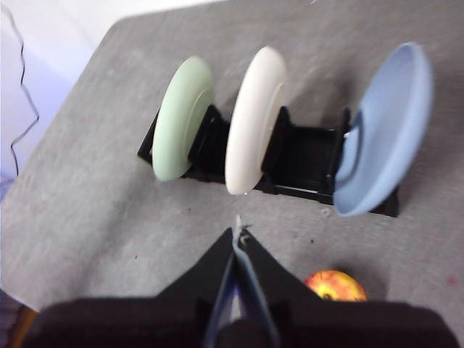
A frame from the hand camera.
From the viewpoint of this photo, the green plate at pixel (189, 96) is 0.44 m away.
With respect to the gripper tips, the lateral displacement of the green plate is 0.06 m to the left.
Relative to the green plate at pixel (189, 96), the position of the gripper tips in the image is lower.
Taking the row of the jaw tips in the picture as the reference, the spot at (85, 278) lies below it.
